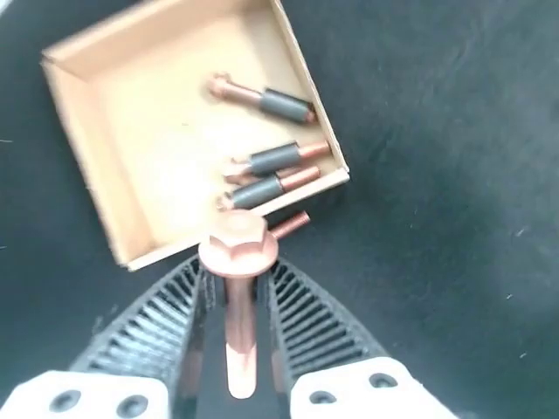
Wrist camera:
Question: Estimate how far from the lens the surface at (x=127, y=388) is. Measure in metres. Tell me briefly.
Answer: Roughly 0.071 m.

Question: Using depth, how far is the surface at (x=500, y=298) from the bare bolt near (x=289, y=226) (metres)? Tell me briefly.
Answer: 0.148 m

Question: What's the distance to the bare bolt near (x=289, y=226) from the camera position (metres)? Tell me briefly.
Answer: Looks like 0.290 m.

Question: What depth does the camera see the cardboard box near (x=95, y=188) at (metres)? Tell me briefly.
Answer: Around 0.283 m.

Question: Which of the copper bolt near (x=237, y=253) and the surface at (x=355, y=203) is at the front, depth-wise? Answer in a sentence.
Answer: The copper bolt near (x=237, y=253) is closest.

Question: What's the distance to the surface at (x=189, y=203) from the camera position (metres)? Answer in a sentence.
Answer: It's about 0.309 m away.

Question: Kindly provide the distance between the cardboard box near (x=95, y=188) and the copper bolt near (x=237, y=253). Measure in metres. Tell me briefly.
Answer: 0.204 m or so.

